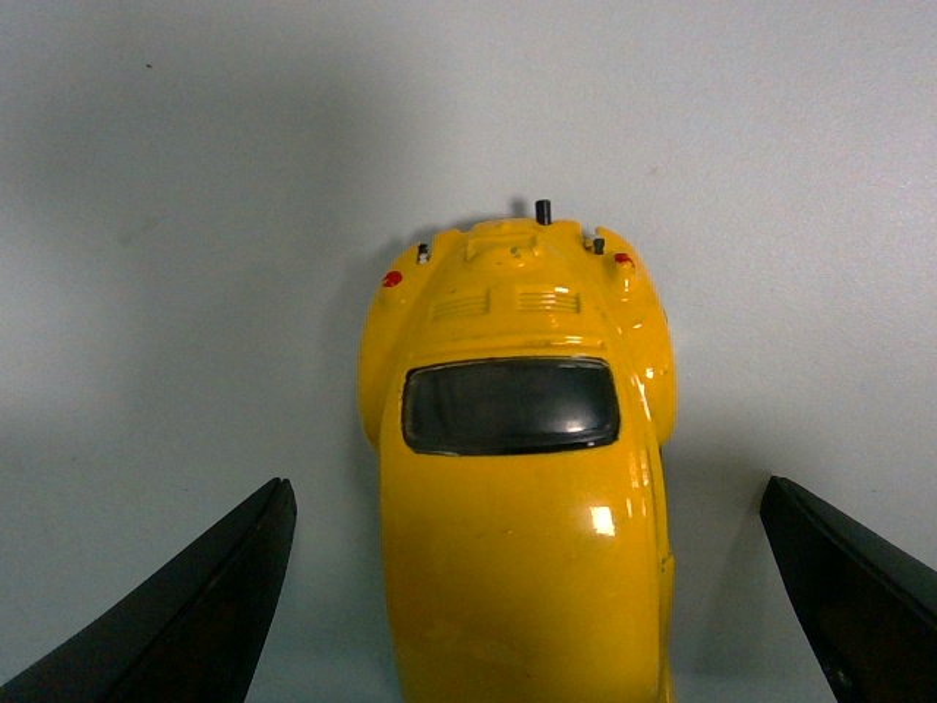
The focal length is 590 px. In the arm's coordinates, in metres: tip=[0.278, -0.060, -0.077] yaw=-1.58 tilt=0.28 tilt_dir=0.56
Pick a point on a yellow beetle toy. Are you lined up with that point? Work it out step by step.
Yellow beetle toy: pixel (520, 500)
Spot straight below the gripper: (519, 482)
Gap right in the image ≈ 0.001 m
Gap up in the image ≈ 0.014 m, after correcting for the viewing angle (in raw pixels, the point is below the landing spot)
Image right, in the arm's axes = (cos(yaw), sin(yaw)) = (cos(-1.58), sin(-1.58)) = (-0.009, -1.000)
Image up, in the arm's axes = (-sin(yaw), cos(yaw)) = (1.000, -0.009)
Move = gap right * image right + gap up * image up = 0.001 * (-0.009, -1.000) + 0.014 * (1.000, -0.009) = (0.014, -0.001) m
Target = tip + move = (0.278, -0.060) + (0.014, -0.001) = (0.292, -0.061) m
Distance to move = sqrt(0.014^2 + (-0.001)^2) = 0.014 m
Lined up (within 0.02 m)? 0.014 < 0.02, so yes
